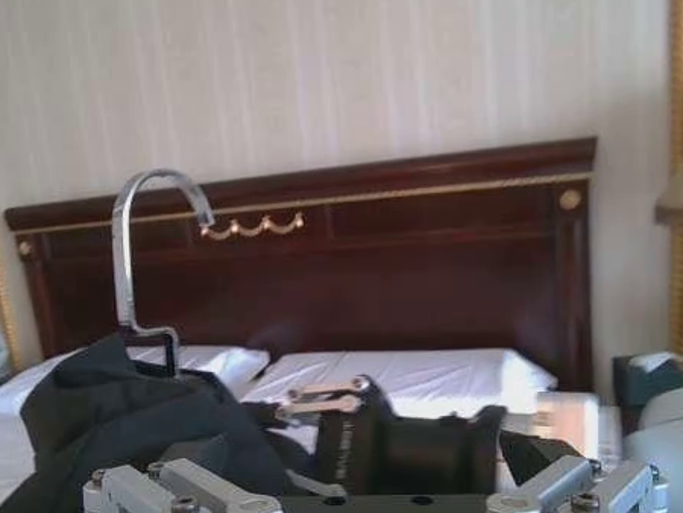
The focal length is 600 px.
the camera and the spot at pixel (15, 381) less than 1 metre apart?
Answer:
No
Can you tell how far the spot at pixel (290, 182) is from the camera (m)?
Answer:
1.77
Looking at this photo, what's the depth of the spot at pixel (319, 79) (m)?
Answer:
1.76
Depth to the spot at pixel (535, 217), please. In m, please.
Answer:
1.56
